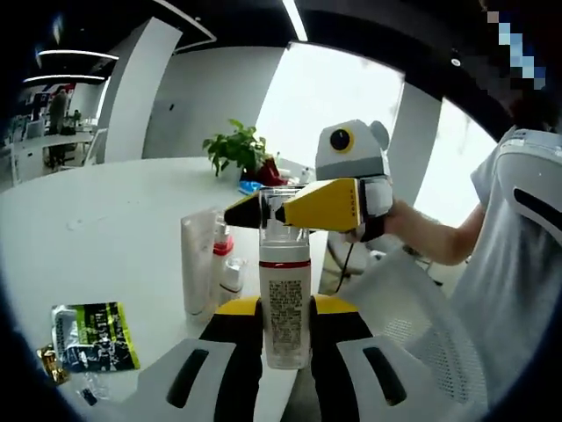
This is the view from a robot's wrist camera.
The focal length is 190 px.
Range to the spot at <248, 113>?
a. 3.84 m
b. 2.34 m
b
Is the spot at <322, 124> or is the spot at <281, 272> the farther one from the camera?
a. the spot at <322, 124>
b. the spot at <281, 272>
a
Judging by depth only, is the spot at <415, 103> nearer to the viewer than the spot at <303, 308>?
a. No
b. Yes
a
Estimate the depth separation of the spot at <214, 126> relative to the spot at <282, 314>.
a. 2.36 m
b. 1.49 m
a
